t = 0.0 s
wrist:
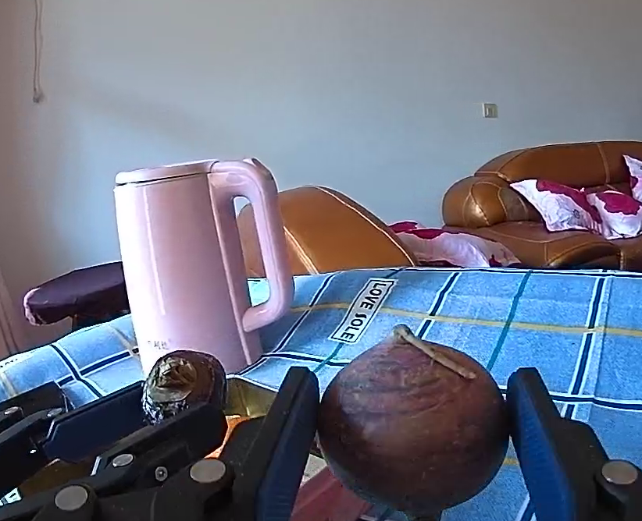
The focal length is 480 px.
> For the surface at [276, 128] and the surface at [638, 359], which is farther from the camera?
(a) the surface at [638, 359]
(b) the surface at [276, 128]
(b)
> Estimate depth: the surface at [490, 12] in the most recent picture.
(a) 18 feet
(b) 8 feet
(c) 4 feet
(b)
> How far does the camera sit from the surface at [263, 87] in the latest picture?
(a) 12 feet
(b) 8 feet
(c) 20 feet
(b)
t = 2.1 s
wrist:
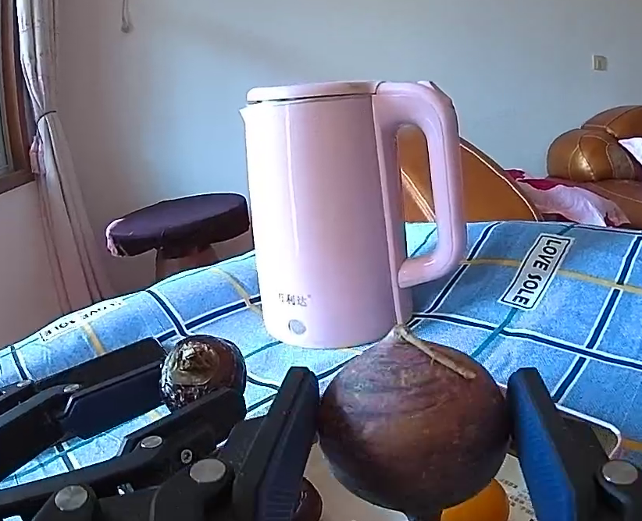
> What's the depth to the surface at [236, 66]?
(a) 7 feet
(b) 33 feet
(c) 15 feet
(a)
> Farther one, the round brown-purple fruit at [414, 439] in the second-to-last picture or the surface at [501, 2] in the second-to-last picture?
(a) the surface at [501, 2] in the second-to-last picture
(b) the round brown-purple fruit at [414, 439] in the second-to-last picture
(a)
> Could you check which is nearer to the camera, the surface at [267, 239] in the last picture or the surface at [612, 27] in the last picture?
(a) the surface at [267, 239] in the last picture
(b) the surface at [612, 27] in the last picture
(a)
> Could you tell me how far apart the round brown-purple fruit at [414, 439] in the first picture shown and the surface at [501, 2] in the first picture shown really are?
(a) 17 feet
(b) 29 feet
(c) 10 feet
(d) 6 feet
(c)
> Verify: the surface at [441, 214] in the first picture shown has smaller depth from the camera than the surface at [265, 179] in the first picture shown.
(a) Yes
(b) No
(b)
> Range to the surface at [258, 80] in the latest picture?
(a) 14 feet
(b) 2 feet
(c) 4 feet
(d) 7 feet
(d)
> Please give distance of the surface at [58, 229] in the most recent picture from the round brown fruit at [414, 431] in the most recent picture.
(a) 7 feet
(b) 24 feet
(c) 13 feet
(a)
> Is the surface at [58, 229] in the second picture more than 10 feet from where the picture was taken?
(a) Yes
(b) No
(b)
